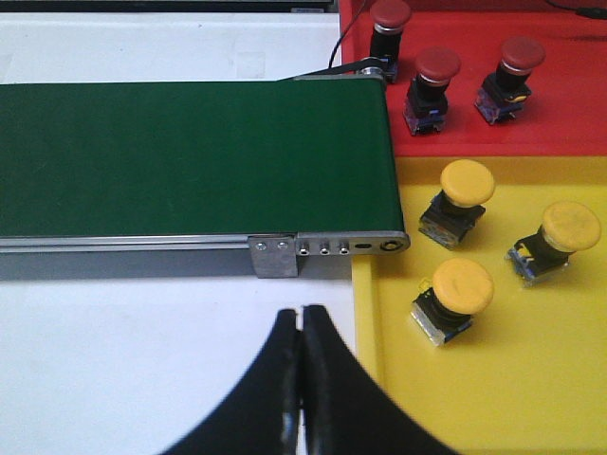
the yellow button @ [462, 283] grip opening: 3.7cm
closer to camera (the red button @ [389, 19] vs the yellow button @ [462, 283]): the yellow button
the yellow tray @ [517, 384]/the red tray @ [561, 120] closer to camera: the yellow tray
